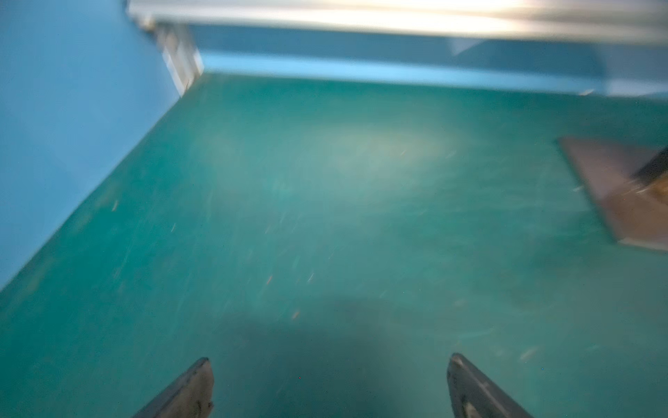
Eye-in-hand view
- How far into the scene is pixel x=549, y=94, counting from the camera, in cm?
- 30.4 cm
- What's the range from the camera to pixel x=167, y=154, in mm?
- 243 mm
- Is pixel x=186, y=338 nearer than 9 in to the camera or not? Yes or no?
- yes
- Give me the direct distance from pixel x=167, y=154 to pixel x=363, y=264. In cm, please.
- 22.7 cm
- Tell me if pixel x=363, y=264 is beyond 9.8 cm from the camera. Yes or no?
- yes
